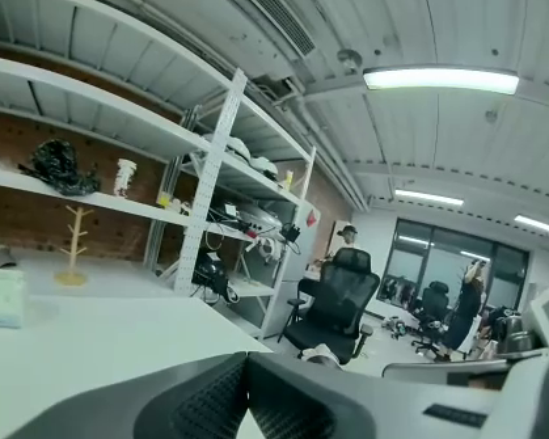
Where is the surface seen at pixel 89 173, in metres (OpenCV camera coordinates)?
(-0.782, -0.239, 0.651)

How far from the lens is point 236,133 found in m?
1.733

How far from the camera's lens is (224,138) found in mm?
1141

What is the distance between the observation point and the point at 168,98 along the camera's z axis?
52.37 inches

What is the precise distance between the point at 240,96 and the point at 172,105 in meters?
0.632

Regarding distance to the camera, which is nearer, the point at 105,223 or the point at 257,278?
the point at 105,223

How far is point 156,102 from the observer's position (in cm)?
131.8

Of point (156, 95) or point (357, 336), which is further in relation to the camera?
point (357, 336)

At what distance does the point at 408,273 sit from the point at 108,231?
590.0cm

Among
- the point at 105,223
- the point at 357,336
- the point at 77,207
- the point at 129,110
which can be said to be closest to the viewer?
the point at 129,110

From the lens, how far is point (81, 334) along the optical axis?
0.217 metres

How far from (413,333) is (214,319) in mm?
4837

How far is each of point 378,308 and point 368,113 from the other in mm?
4314

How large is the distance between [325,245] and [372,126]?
251.7cm

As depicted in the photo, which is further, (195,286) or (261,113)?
(261,113)

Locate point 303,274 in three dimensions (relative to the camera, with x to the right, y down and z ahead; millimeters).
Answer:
(343, 627, 2238)

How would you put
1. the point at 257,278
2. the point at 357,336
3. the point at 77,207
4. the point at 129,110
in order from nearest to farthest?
the point at 129,110 < the point at 77,207 < the point at 357,336 < the point at 257,278

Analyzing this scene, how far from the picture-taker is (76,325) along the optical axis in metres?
0.231

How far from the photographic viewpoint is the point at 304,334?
4.233 ft

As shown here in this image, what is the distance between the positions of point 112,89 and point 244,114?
3.232 feet

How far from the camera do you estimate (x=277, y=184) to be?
5.158 ft

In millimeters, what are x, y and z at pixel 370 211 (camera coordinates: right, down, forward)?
(2644, -269, 5411)

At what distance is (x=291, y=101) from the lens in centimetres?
217.7
